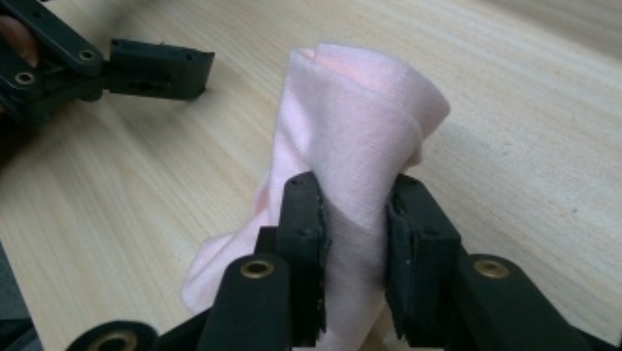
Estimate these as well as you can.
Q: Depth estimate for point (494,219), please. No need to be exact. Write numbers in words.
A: twelve centimetres
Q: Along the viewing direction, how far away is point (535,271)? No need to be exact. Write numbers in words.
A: eleven centimetres
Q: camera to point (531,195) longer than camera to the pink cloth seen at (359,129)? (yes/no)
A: yes
